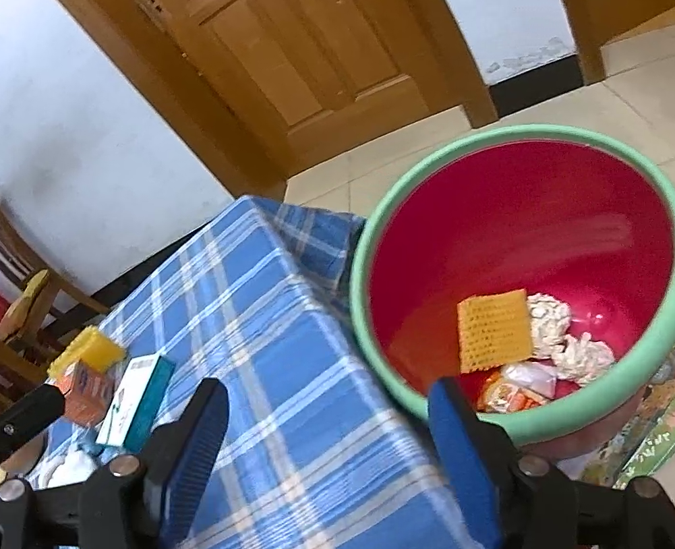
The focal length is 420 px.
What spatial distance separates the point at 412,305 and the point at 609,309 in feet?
0.781

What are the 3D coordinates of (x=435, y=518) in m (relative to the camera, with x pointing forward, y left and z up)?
(0.154, -0.043, -0.105)

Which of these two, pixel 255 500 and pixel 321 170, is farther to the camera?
pixel 321 170

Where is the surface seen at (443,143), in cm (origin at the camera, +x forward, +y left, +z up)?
(132.0, -35.9, 44.2)

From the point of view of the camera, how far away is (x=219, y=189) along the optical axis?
149.5 cm

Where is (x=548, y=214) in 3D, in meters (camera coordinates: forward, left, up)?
(0.350, -0.198, 0.057)

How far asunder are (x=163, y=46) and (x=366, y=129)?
83.4 cm

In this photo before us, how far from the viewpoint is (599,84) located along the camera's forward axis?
1.086 meters

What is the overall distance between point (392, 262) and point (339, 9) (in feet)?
4.046

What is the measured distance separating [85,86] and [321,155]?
3.178ft

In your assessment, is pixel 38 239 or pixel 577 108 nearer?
pixel 577 108

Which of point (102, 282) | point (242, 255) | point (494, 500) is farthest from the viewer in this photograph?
point (102, 282)

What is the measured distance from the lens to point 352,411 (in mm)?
215

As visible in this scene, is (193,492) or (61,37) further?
(61,37)

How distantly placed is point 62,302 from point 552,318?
2.215 metres

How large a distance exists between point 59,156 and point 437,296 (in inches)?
63.47

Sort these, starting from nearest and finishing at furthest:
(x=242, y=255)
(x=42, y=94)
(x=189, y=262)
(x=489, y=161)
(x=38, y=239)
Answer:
(x=489, y=161), (x=242, y=255), (x=189, y=262), (x=42, y=94), (x=38, y=239)

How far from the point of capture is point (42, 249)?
1.683m

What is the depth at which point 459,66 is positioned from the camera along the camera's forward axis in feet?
3.687

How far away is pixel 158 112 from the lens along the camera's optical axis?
4.068 ft

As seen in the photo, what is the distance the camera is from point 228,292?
36.0cm

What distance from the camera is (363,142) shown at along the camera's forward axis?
158.2 centimetres

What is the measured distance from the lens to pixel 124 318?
45.1 cm
